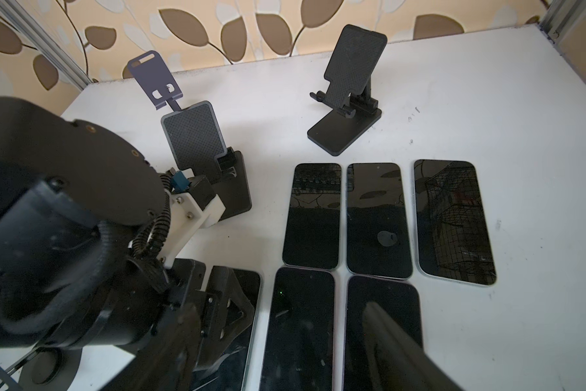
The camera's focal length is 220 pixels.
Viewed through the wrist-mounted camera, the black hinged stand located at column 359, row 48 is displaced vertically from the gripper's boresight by 11.3 cm up.
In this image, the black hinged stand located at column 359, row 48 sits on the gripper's right.
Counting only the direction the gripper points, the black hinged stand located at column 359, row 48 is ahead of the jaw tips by 27.0 cm.
